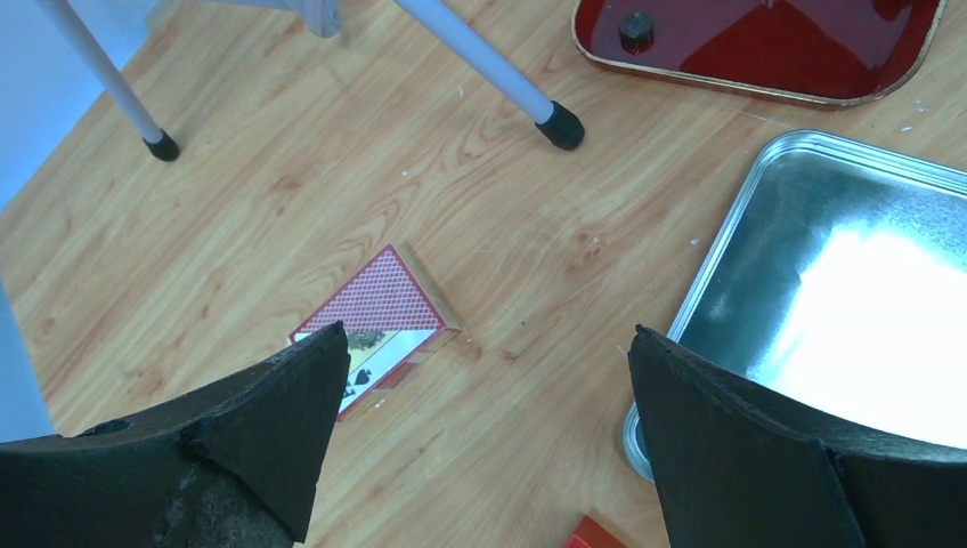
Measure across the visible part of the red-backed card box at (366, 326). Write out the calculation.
Physical size ≈ 6.6 cm
Edges: (336, 292), (406, 372)
Size in the image = √((406 - 336)² + (372 - 292)²) = 106 px
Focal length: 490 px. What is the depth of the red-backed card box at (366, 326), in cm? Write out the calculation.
Distance from the camera = focal length · physical size / size in the image = 490 · 6.6 / 106 = 30.5 cm
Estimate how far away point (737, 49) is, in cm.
26.0
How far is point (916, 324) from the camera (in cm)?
21.4
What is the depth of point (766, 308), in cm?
23.6
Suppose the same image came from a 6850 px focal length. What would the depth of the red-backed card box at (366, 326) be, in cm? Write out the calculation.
Distance from the camera = focal length · physical size / size in the image = 6850 · 6.6 / 106 = 426.5 cm
